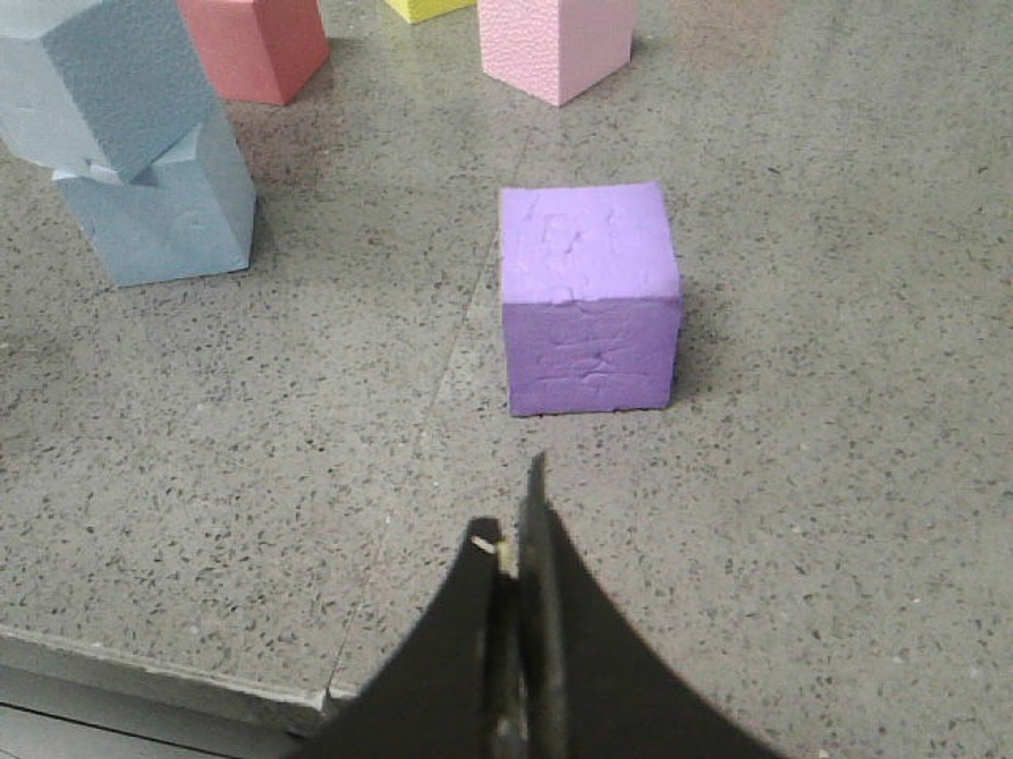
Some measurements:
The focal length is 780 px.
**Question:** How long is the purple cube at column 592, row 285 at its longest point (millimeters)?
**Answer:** 81

